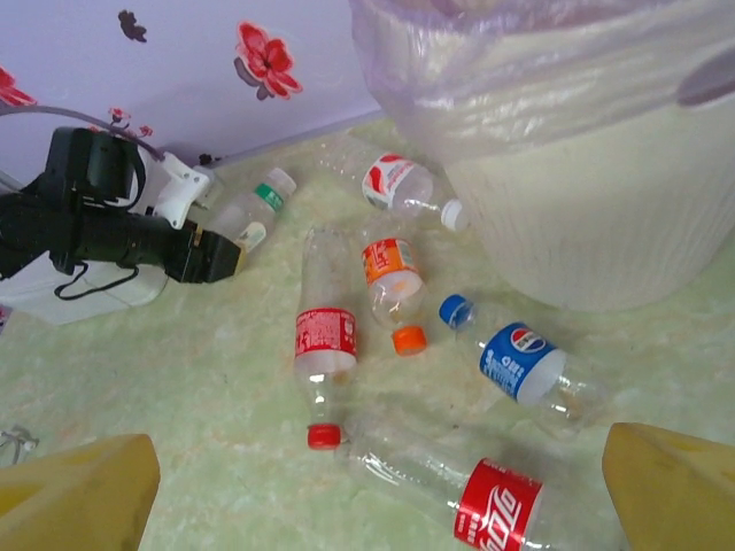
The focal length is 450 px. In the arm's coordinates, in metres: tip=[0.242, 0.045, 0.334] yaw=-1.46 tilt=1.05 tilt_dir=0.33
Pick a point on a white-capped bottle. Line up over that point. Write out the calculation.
White-capped bottle: at (396, 184)
Spot straight below the gripper: (525, 526)
Offset right in the image ≈ -0.069 m
Offset up in the image ≈ 0.331 m
Image right, in the arm's axes = (cos(yaw), sin(yaw)) = (cos(-1.46), sin(-1.46)) = (0.111, -0.994)
Image up, in the arm's axes = (-sin(yaw), cos(yaw)) = (0.994, 0.111)
Move = offset right × image right + offset up × image up = -0.069 × (0.111, -0.994) + 0.331 × (0.994, 0.111) = (0.321, 0.105) m
Goal = tip + move = (0.242, 0.045) + (0.321, 0.105) = (0.563, 0.150) m
Length of the move = √(0.321² + 0.105²) = 0.338 m
Already lined up (within 0.02 m)? 0.338 ≥ 0.02, so no
